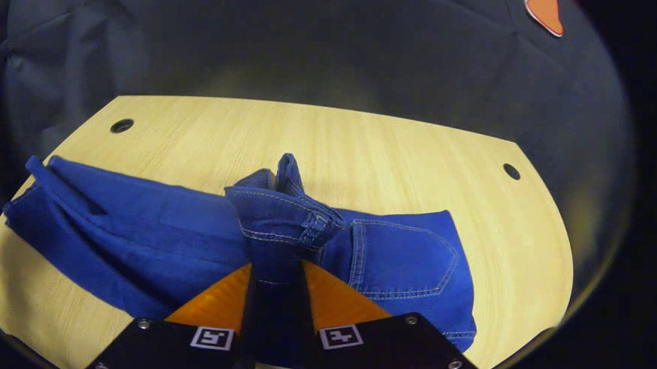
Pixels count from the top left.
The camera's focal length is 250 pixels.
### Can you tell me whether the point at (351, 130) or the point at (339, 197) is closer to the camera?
point at (339, 197)

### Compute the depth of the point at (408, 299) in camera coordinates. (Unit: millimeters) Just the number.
172

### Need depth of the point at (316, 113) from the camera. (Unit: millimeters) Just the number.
461

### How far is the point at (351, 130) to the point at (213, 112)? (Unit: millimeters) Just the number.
272

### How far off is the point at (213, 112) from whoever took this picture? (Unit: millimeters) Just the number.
413

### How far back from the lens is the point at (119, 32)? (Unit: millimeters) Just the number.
267

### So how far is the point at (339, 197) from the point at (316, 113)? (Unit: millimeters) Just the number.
224

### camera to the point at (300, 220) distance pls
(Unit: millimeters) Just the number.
151

